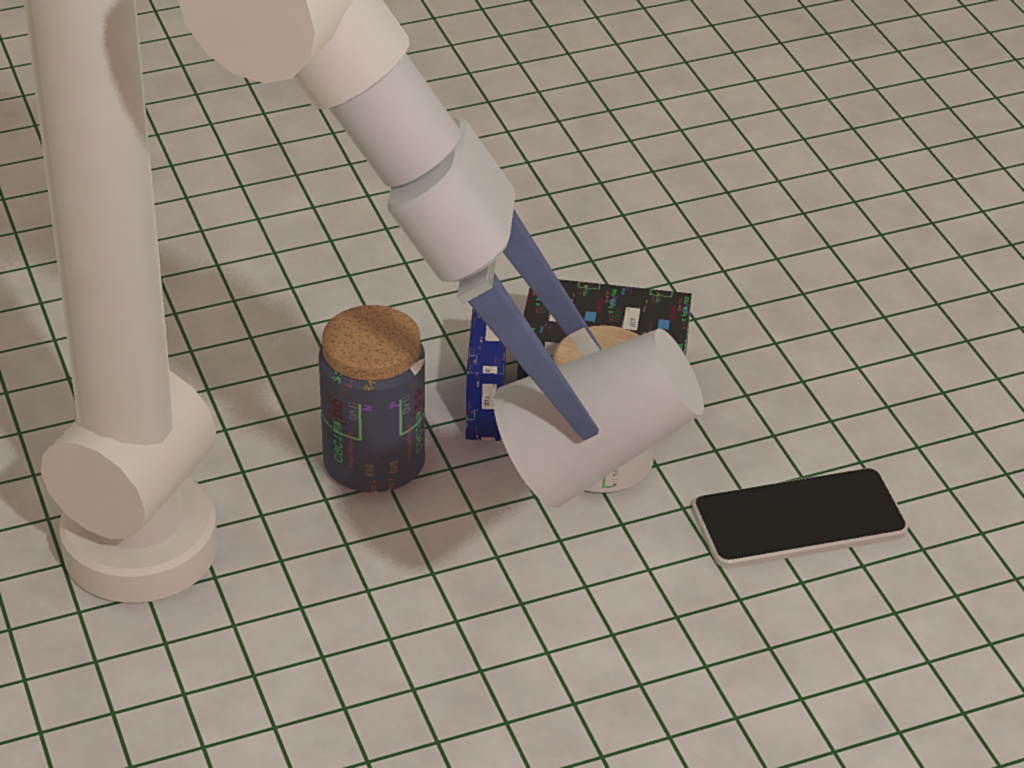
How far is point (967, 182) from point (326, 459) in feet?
2.22

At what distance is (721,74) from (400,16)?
32.0 cm

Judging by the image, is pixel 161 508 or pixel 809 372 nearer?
pixel 161 508

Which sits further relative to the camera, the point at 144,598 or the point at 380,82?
the point at 144,598

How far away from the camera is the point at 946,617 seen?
1690 millimetres

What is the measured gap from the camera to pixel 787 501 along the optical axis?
5.792 feet

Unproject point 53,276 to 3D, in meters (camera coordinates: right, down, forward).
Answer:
(-0.386, -0.090, 1.961)

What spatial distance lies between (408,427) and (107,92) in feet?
1.37

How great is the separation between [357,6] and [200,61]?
96.7cm

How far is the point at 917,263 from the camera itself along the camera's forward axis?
200.0cm

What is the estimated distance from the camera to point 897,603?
170.0 centimetres

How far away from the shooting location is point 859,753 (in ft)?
5.23

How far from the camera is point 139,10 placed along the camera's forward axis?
2.27 meters

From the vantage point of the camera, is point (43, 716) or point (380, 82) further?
point (43, 716)

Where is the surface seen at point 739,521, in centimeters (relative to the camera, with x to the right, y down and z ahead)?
(17.0, 10.3, 174.8)

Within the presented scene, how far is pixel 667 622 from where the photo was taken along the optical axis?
1.68 meters

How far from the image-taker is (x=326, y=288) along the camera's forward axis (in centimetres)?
195.7
